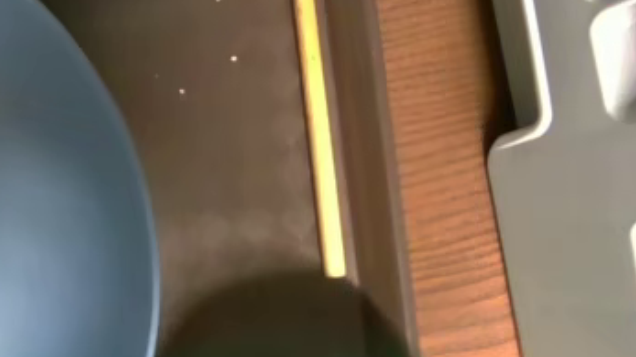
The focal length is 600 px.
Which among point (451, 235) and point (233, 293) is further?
point (451, 235)

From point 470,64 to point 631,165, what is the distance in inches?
3.10

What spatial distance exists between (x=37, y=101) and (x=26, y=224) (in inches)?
1.62

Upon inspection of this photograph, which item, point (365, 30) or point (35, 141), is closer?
point (35, 141)

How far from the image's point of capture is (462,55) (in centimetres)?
26.6

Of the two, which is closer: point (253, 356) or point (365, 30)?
point (253, 356)

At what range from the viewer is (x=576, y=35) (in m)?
0.22

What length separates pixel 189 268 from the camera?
207 millimetres

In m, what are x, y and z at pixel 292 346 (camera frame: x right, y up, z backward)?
(-0.010, -0.062, -0.221)

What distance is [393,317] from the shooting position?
239mm

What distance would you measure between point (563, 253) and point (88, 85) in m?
0.18

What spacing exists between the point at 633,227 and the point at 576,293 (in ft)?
0.12

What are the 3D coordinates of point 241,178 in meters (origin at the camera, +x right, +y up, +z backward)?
(-0.029, 0.000, -0.218)

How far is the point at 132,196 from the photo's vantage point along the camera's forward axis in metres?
0.17

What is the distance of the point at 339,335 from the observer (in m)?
0.23

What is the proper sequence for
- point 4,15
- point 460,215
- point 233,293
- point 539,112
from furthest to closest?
point 460,215, point 539,112, point 233,293, point 4,15

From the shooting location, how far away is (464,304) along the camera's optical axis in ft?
0.84

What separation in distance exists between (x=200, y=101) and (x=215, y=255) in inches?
2.21

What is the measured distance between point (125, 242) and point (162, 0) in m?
0.09

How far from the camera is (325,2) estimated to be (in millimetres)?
237

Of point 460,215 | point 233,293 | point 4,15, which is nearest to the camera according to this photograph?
point 4,15

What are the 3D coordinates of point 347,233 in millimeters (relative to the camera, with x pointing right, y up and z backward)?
(10, -21, -234)

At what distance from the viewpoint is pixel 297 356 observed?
0.726 feet
